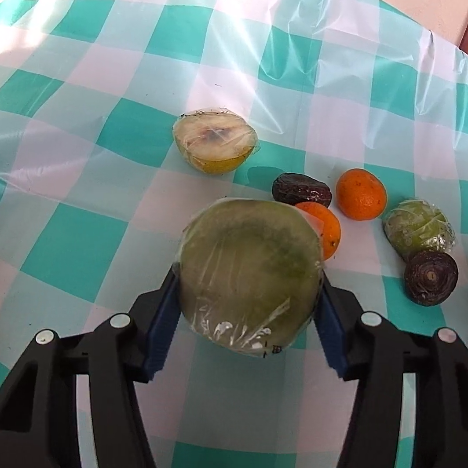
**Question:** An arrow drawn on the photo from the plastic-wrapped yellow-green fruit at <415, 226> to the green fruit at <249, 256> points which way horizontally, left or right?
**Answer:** left

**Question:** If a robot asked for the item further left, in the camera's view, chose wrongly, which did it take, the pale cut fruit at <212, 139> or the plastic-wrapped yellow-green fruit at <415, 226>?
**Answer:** the plastic-wrapped yellow-green fruit

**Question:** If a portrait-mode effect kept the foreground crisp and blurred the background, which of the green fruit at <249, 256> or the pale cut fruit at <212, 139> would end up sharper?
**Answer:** the green fruit

